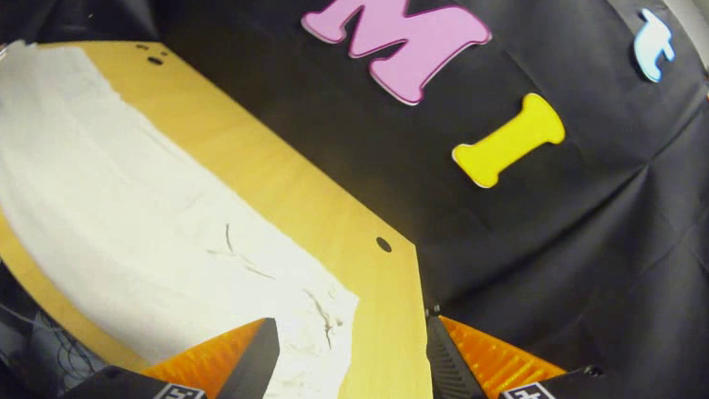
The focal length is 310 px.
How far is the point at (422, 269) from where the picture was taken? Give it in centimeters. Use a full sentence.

The point at (422, 269) lies at roughly 96.6 cm from the camera.

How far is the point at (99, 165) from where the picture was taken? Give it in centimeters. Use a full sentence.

The point at (99, 165) lies at roughly 30.9 cm from the camera.

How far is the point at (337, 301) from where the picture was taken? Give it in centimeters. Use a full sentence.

The point at (337, 301) lies at roughly 49.9 cm from the camera.

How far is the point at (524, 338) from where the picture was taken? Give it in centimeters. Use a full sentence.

The point at (524, 338) lies at roughly 73.7 cm from the camera.

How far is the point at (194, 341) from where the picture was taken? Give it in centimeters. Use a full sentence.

The point at (194, 341) lies at roughly 25.8 cm from the camera.

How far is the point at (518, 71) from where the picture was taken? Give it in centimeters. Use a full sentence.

The point at (518, 71) lies at roughly 59.3 cm from the camera.

